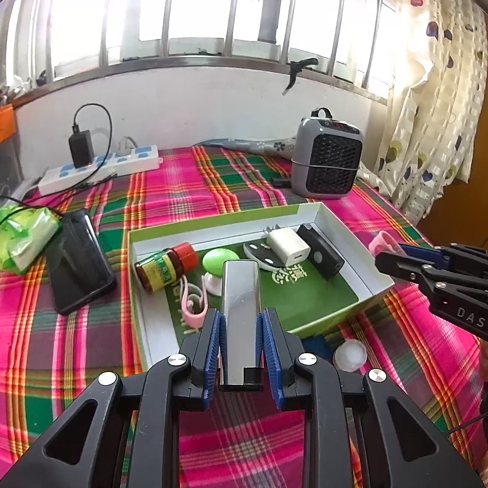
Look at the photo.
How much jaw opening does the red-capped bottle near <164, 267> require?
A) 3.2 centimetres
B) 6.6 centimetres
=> A
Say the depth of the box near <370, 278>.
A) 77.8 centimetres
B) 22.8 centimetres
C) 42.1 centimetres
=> B
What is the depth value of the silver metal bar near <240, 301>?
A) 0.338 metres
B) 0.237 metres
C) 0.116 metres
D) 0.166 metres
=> C
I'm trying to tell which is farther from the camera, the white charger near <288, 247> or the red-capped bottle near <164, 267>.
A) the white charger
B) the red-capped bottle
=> A
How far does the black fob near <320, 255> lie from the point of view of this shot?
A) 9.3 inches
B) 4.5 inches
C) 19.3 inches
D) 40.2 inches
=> A
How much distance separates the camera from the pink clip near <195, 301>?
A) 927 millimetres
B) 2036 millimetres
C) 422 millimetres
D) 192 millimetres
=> D
